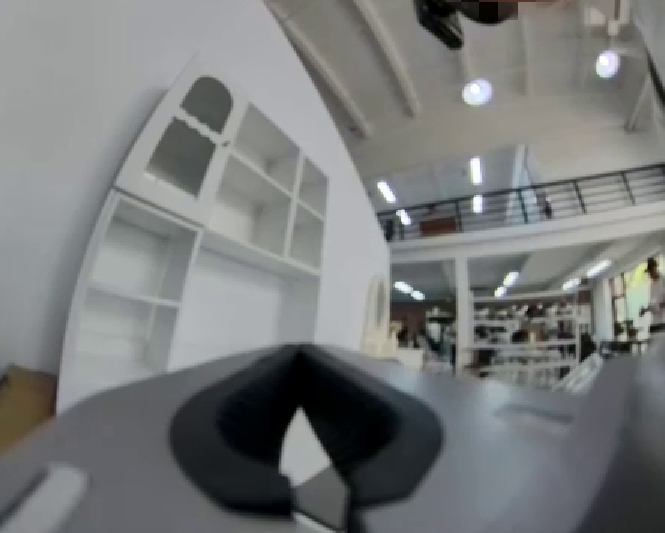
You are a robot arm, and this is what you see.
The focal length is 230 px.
Would you say the spot at pixel (269, 111) is behind the spot at pixel (143, 277), depth-wise, from the camera's view? (yes/no)
Answer: Yes.
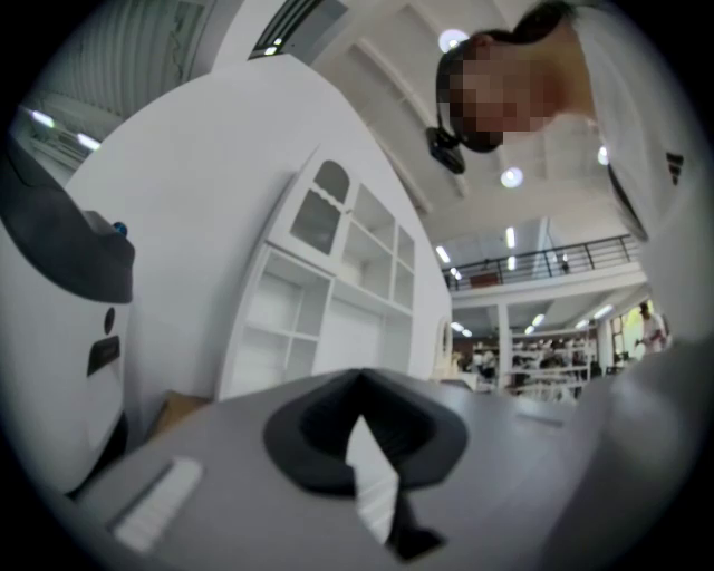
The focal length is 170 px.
Would you say the spot at pixel (505, 209) is behind the spot at pixel (286, 230), depth-wise, from the camera's view? (yes/no)
Answer: Yes.
